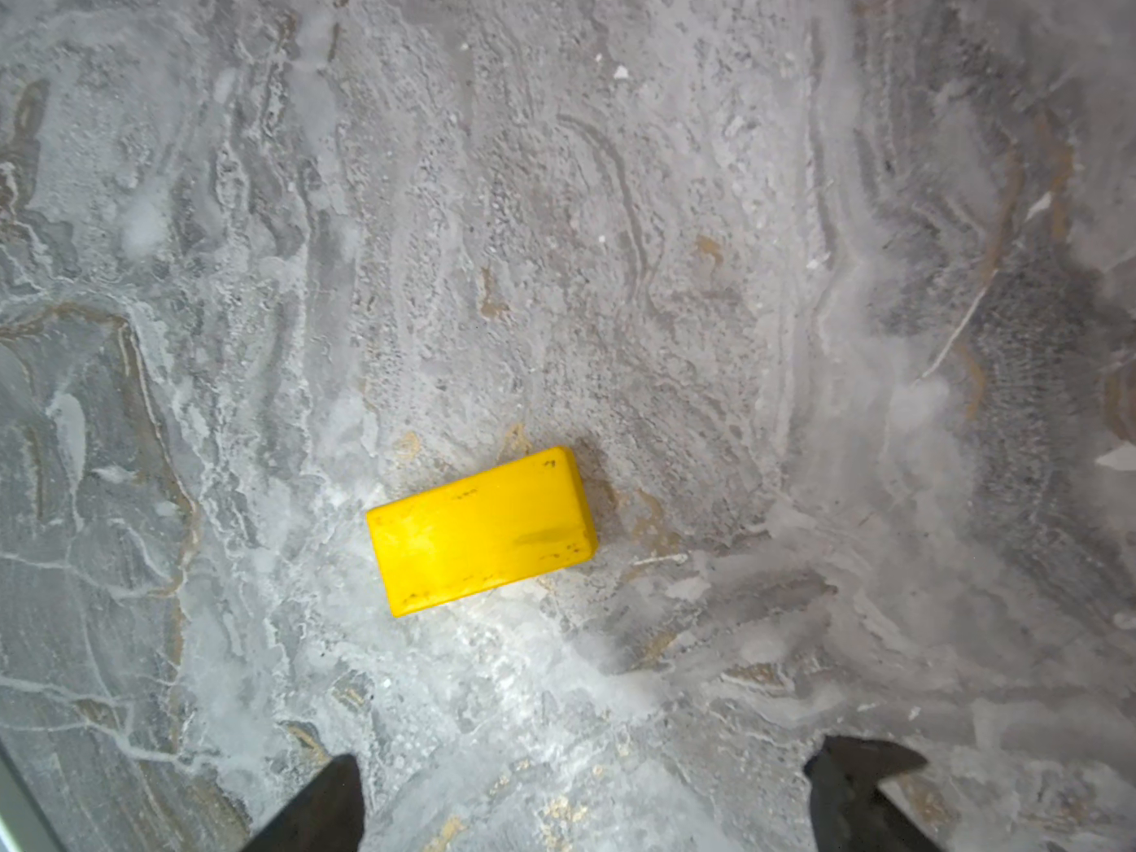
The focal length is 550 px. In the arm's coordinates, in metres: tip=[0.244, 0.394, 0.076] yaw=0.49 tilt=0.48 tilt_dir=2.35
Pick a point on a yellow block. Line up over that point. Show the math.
Yellow block: pixel (495, 528)
Going straight down, the gripper lands at: (627, 665)
Gap right in the image: about -0.033 m
Gap up in the image: about 0.037 m
Image right, in the arm's axes = (cos(yaw), sin(yaw)) = (cos(0.49), sin(0.49)) = (0.882, 0.471)
Image up, in the arm's axes = (-sin(yaw), cos(yaw)) = (-0.471, 0.882)
Move = gap right * image right + gap up * image up = -0.033 * (0.882, 0.471) + 0.037 * (-0.471, 0.882) = (-0.047, 0.017) m
Target = tip + move = (0.244, 0.394) + (-0.047, 0.017) = (0.197, 0.411) m
Length of the move = sqrt((-0.047)^2 + 0.017^2) = 0.050 m
Already lined up (within 0.02 m)? 0.050 >= 0.02, so no
